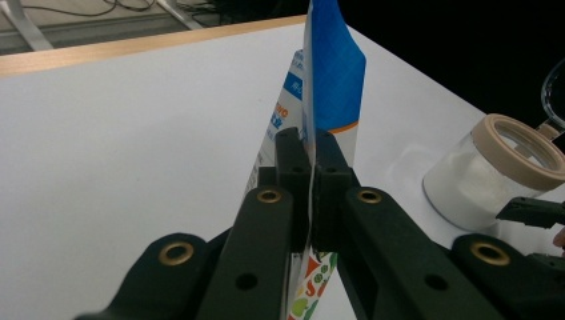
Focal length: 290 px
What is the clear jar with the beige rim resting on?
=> On the white tabletop.
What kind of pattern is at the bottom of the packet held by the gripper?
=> It has a colourful pattern of small red, green and orange shapes on a pale background.
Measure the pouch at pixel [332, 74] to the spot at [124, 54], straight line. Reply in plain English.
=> Taking depth into account, the pouch at pixel [332, 74] and the spot at [124, 54] are 12.1 inches apart.
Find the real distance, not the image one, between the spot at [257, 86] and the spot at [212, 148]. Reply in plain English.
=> distance from the spot at [257, 86] to the spot at [212, 148] is roughly 4.9 inches
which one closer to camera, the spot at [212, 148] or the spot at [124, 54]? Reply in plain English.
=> From the camera's viewpoint, the closer of the spot at [212, 148] and the spot at [124, 54] is the spot at [212, 148].
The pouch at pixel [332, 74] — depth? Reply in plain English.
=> In this image, the depth of the pouch at pixel [332, 74] is roughly 4.3 inches.
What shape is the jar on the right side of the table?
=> It is a short, round cylinder.
